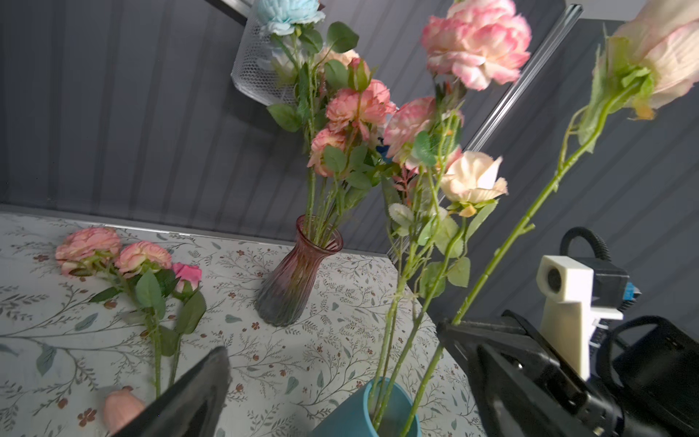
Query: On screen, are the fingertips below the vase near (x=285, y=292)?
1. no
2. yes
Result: 2.
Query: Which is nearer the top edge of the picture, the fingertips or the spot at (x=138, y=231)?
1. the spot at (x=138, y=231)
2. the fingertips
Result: 1.
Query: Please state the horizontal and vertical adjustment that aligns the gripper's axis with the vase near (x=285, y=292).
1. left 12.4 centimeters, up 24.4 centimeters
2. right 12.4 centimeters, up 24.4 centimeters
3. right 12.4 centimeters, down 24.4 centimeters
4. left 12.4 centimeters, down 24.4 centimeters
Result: 4.
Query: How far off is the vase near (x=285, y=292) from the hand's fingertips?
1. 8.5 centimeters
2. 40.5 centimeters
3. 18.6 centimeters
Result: 2.
